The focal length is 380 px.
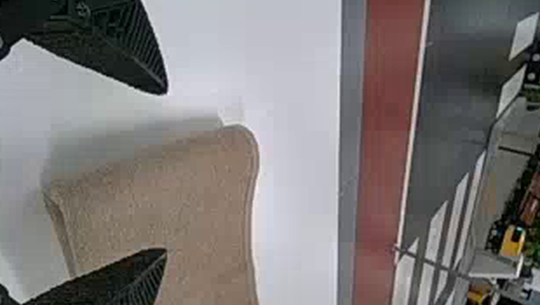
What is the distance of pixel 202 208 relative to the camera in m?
0.356

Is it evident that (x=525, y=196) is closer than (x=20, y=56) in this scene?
No

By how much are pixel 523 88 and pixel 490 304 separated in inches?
171.85

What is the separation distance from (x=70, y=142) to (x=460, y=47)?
3901 millimetres

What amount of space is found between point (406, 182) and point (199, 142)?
3159mm

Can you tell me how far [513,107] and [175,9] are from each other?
7.542m

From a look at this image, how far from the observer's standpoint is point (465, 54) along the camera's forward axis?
3685mm

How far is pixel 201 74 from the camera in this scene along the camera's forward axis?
339 millimetres

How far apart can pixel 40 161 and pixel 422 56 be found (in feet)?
9.743

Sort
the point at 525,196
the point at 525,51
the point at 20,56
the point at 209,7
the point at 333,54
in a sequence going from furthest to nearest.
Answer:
the point at 525,196, the point at 525,51, the point at 333,54, the point at 209,7, the point at 20,56

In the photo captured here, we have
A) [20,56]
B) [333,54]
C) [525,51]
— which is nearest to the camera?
[20,56]

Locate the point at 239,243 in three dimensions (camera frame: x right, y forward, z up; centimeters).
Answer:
(-3.1, 40.0, -9.6)

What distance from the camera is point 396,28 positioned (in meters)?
2.373

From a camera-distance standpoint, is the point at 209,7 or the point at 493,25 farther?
the point at 493,25

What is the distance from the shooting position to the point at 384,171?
109.20 inches

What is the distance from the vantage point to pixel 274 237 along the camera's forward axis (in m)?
0.484

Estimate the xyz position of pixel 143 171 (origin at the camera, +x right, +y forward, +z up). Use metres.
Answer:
(-0.097, 0.305, -0.015)

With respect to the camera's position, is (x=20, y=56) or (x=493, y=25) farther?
(x=493, y=25)

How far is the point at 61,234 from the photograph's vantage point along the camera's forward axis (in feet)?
0.895

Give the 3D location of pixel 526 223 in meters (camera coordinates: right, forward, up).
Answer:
(6.211, 8.424, -1.723)

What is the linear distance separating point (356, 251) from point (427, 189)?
1.469m

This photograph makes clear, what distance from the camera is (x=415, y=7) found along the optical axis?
8.221ft

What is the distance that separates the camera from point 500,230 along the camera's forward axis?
7830mm
